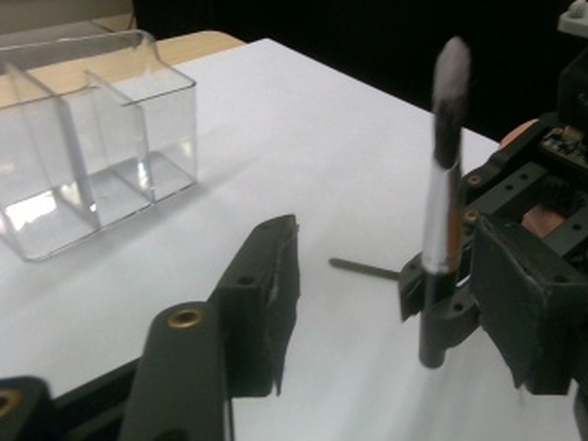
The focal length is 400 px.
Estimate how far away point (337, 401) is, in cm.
22.1
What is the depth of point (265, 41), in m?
0.569
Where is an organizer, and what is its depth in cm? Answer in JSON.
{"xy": [78, 105], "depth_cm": 21.0}
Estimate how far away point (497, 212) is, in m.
0.169
